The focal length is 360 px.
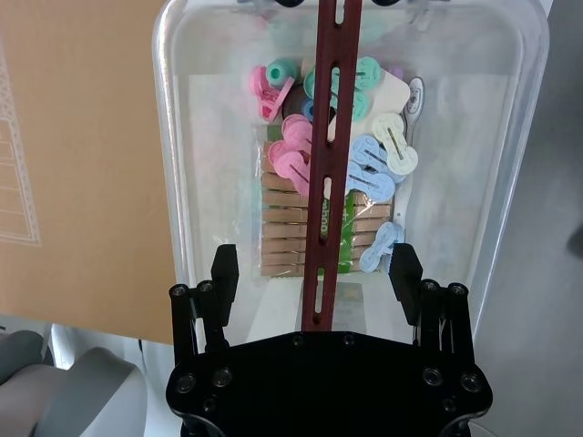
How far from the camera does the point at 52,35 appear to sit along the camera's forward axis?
1.224ft

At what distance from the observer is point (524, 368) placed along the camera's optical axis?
3.679 ft

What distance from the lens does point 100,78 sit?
1.262 feet

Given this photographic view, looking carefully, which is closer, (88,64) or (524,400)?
(88,64)

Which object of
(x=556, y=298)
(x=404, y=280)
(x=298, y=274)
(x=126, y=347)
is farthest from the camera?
(x=556, y=298)

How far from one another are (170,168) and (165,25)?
7.6cm

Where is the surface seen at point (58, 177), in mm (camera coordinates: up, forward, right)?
(50, 438, -286)

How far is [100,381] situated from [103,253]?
0.217 metres

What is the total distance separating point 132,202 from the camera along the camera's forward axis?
1.436ft

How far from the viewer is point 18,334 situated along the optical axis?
59.5 centimetres

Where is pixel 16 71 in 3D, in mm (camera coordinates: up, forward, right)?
(164, 393, -303)

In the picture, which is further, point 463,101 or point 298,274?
point 298,274

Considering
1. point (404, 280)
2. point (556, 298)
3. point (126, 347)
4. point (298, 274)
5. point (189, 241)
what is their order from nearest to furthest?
1. point (404, 280)
2. point (189, 241)
3. point (298, 274)
4. point (126, 347)
5. point (556, 298)

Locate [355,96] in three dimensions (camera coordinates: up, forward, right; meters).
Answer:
(0.099, 0.288, 0.053)

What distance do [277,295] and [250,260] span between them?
0.044 metres

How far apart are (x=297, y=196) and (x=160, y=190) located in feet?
0.620

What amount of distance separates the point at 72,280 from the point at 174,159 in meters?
0.392

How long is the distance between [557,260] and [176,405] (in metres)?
1.204

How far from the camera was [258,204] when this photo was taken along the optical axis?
0.337 meters

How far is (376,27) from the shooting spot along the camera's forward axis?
0.286 meters

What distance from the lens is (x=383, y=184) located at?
302mm

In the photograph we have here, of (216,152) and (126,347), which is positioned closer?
(216,152)

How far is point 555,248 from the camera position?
99.7cm
